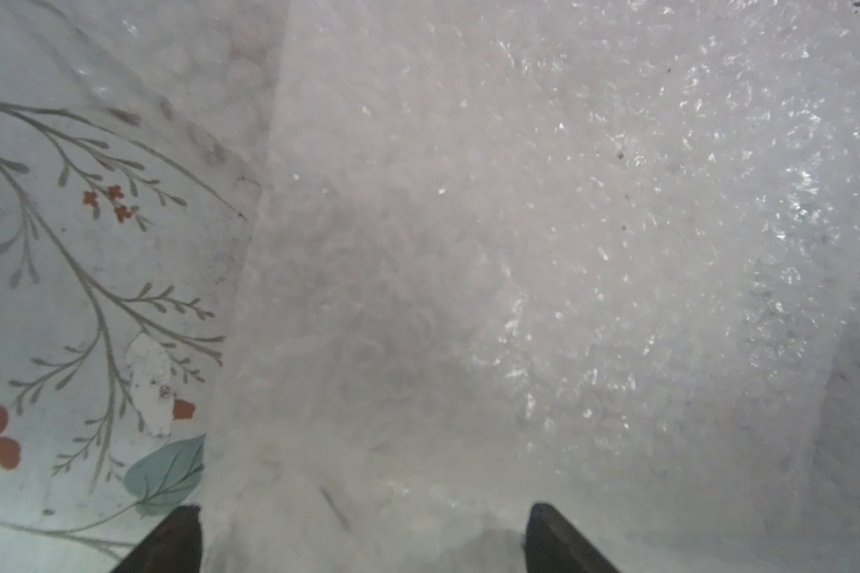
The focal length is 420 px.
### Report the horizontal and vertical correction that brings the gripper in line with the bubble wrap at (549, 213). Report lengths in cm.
Needs 5.7 cm to the right and 4.7 cm up to point at the bubble wrap at (549, 213).

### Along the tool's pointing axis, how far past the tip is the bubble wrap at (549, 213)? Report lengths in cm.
7.2 cm along the approach axis.

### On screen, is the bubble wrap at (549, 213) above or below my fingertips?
The bubble wrap at (549, 213) appears above the fingertips in the photo.

